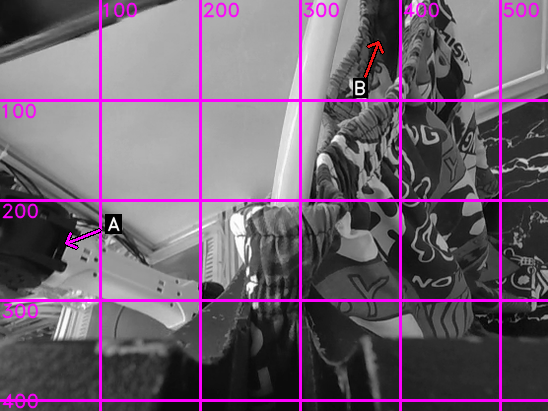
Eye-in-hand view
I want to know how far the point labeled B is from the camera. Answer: Approx. 20.3 cm.
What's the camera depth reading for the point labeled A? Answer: Approx. 44.4 cm.
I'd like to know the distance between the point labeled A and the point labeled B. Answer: Approx. 40.2 cm.
